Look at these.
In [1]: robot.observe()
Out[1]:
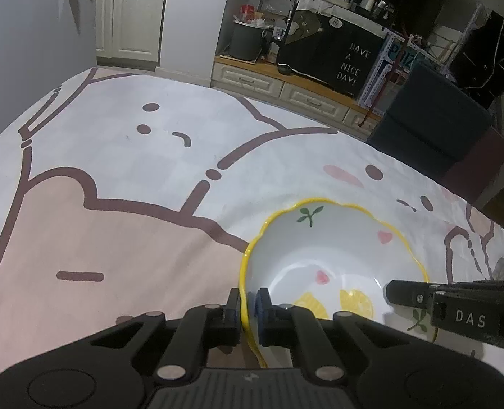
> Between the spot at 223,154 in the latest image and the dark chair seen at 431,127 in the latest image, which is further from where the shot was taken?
The dark chair seen at 431,127 in the latest image, I'd say.
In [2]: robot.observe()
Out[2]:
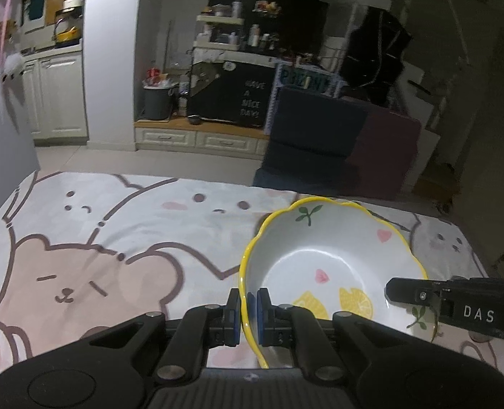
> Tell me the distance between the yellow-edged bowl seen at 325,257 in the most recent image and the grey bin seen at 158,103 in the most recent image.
They're about 1995 mm apart.
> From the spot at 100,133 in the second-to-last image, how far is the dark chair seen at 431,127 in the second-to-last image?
It comes to 1019 mm.
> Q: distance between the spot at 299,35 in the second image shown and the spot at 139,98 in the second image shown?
Approximately 1375 mm.
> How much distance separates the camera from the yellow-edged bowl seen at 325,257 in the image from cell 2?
It's about 200 mm away.
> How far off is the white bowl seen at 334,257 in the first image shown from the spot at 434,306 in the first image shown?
~87 mm
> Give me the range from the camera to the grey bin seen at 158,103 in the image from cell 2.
About 1855 mm from the camera.
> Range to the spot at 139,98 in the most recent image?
Maybe 1853 mm.
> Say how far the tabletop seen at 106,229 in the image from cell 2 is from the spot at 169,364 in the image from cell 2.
Straight line: 426 mm.
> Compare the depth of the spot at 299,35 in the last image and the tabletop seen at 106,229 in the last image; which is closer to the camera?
The tabletop seen at 106,229 in the last image is closest.
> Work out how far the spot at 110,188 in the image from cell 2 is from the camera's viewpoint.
It's about 501 mm away.
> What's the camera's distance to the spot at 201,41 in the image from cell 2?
1647 mm from the camera.
